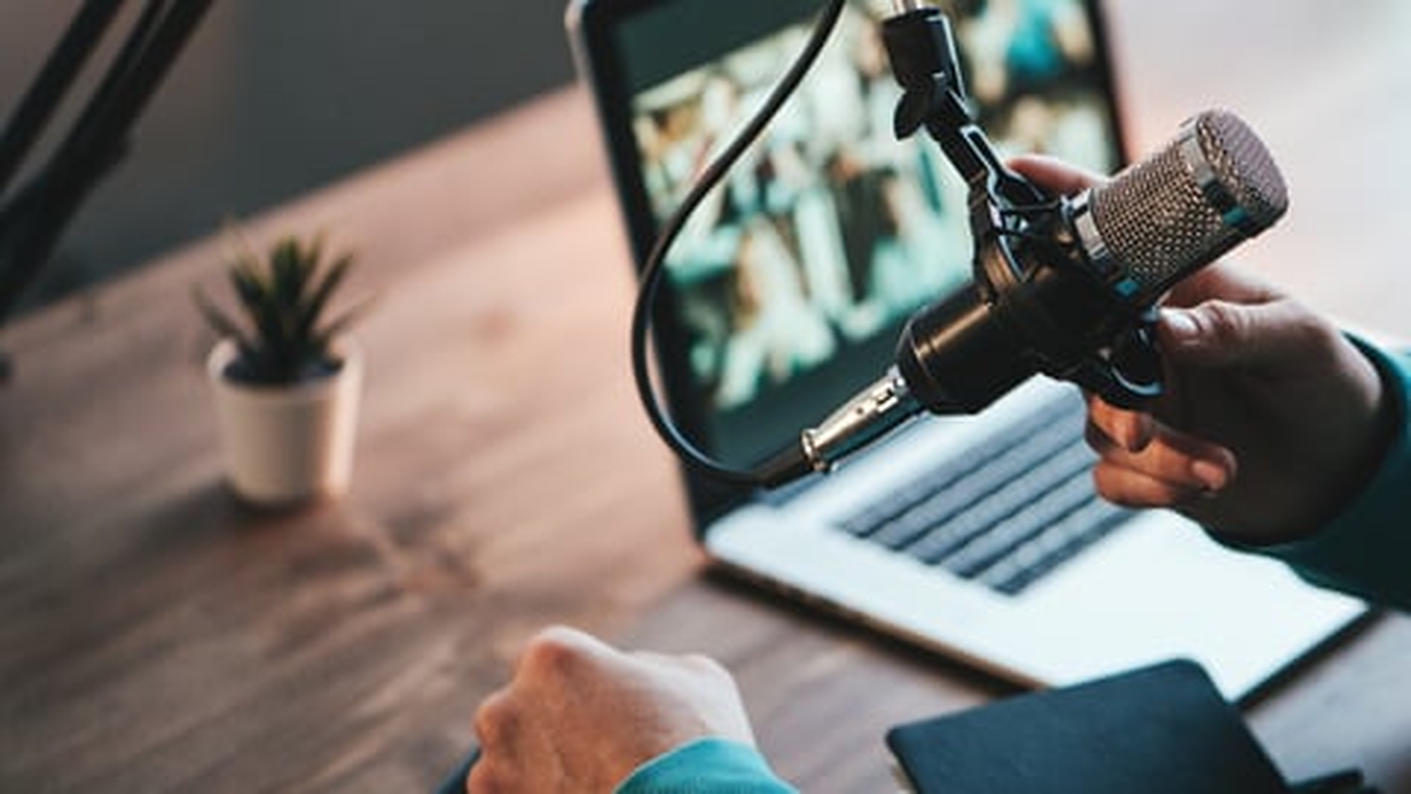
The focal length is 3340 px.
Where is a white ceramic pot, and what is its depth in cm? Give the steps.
Pixel: (286, 430)
Opposite edges: (218, 419), (354, 442)
Size in the image = √((354 − 218)² + (442 − 419)²) = 138 px
True size ≈ 6.5 cm
Distance = focal length × true size ÷ size in the image = 3340 × 6.5 ÷ 138 = 157.3 cm
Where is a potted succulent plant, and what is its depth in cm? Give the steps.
Pixel: (286, 374)
Opposite edges: (280, 239), (289, 504)
Size in the image = √((289 − 280)² + (504 − 239)²) = 265 px
True size ≈ 12.5 cm
Distance = focal length × true size ÷ size in the image = 3340 × 12.5 ÷ 265 = 157.5 cm
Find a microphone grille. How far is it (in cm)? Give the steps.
Pixel: (1189, 204)
Opposite edges: (1109, 257), (1265, 148)
Size in the image = √((1265 − 1109)² + (257 − 148)²) = 190 px
True size ≈ 6.5 cm
Distance = focal length × true size ÷ size in the image = 3340 × 6.5 ÷ 190 = 114.3 cm
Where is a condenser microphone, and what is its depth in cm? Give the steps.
Pixel: (1071, 289)
Opposite edges: (777, 471), (1265, 154)
Size in the image = √((1265 − 777)² + (471 − 154)²) = 582 px
True size ≈ 20.0 cm
Distance = focal length × true size ÷ size in the image = 3340 × 20.0 ÷ 582 = 114.8 cm
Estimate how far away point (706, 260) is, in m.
1.512
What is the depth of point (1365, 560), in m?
1.338
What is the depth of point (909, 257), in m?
1.602
